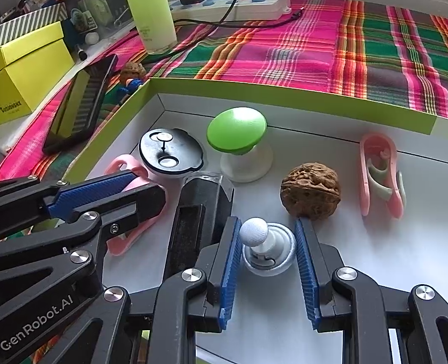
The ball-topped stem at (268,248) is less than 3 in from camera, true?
No.
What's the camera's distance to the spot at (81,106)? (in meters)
0.254 m.
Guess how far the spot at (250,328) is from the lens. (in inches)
4.2 in.
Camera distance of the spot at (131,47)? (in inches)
14.1 in.
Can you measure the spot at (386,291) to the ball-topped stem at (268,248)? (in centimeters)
5.1 cm.
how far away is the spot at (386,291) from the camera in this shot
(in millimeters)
68 mm.
